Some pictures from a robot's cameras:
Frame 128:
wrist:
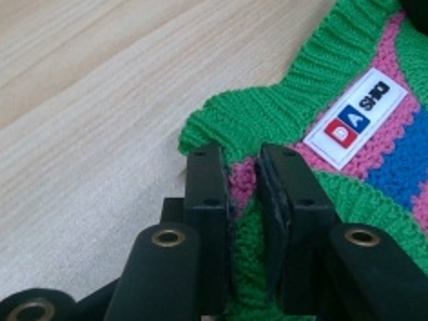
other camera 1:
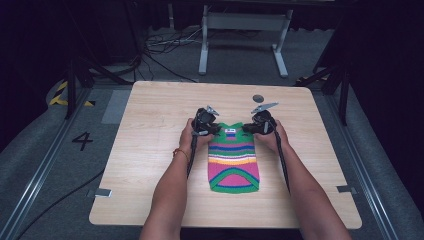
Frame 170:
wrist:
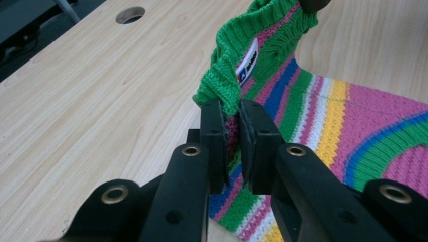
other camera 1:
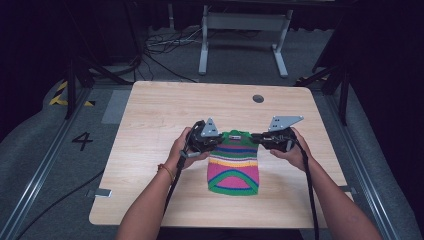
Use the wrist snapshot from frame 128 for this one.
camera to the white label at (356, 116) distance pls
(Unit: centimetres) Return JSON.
{"value_cm": 11.6}

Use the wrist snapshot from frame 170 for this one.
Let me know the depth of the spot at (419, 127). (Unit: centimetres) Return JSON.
{"value_cm": 17.2}

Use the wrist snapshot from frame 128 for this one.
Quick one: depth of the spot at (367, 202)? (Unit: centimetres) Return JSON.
{"value_cm": 10.2}

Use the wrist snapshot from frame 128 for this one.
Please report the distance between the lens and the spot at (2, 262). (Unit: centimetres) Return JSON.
{"value_cm": 10.4}

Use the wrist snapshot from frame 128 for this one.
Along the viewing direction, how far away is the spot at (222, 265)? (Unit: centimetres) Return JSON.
{"value_cm": 7.7}

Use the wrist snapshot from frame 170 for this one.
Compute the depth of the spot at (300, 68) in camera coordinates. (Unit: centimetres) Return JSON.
{"value_cm": 22.3}

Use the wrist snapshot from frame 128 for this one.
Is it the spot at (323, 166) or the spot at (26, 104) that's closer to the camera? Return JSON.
{"value": "spot at (323, 166)"}

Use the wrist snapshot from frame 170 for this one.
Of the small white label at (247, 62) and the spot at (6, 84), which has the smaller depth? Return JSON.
{"value": "small white label at (247, 62)"}

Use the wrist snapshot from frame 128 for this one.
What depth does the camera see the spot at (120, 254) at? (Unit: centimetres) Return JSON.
{"value_cm": 10.7}

